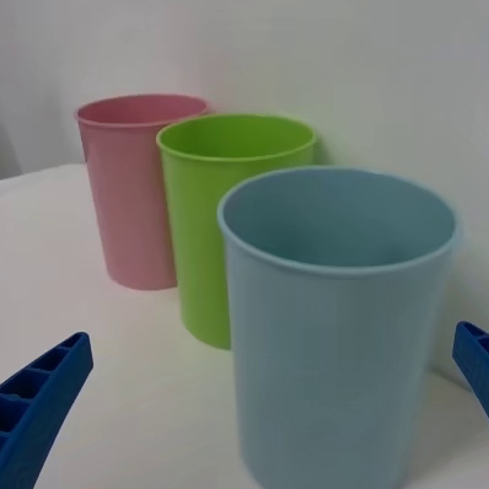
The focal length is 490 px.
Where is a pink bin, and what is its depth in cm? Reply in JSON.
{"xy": [122, 156], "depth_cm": 54.4}
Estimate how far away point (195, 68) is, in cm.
64.8
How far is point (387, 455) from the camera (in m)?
0.347
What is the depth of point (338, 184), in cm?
40.3
